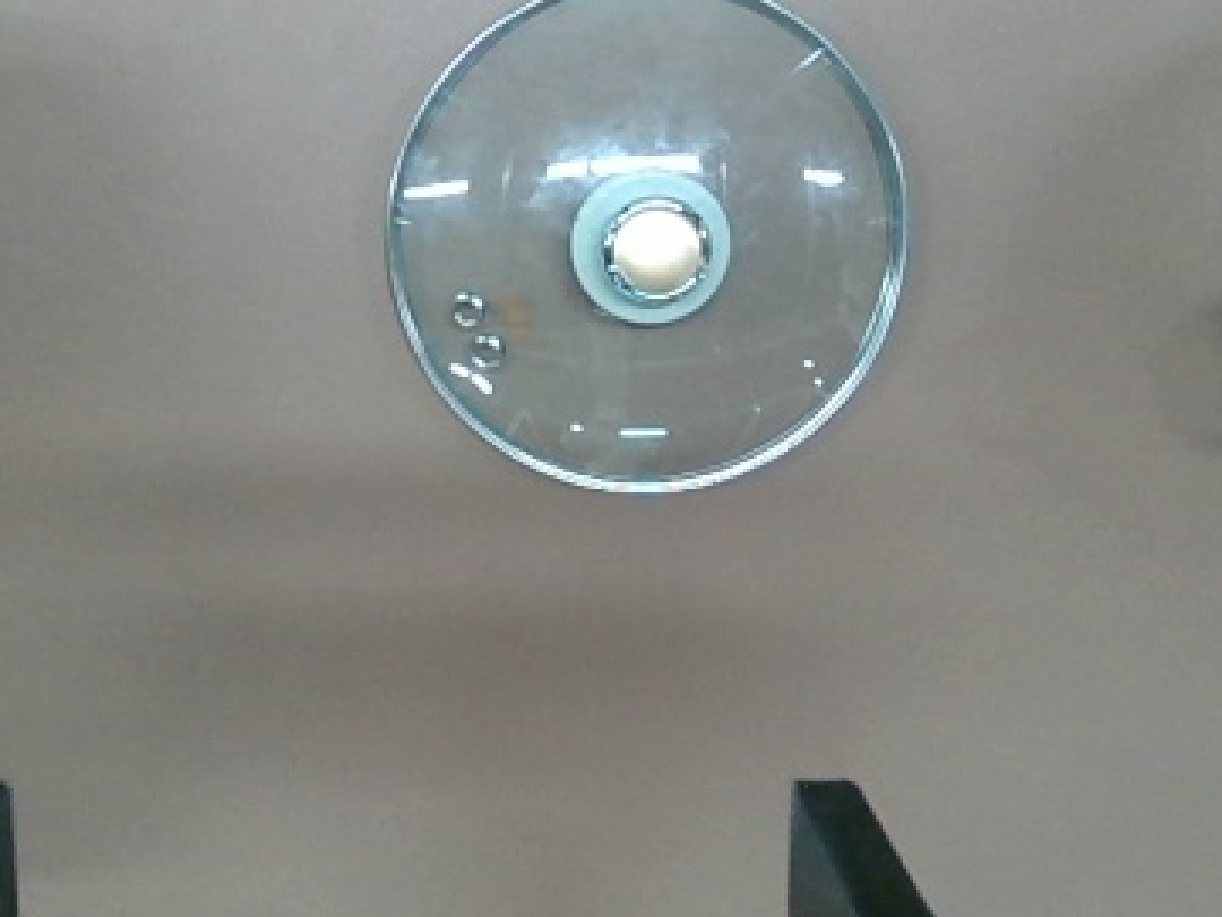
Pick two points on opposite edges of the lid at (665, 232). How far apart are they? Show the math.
Real span ~ 23.8 cm
Edges: (388, 232), (904, 232)
Span in the image = 904 - 388 = 516 px
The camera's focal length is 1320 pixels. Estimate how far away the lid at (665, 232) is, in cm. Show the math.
Distance from the camera = focal length * real span / span in the image = 1320 * 23.8 / 516 = 60.9 cm
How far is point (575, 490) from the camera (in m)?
0.62
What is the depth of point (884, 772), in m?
0.64
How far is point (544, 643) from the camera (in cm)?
63.0
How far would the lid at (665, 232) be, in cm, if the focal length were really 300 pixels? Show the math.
Distance from the camera = focal length * real span / span in the image = 300 * 23.8 / 516 = 13.8 cm
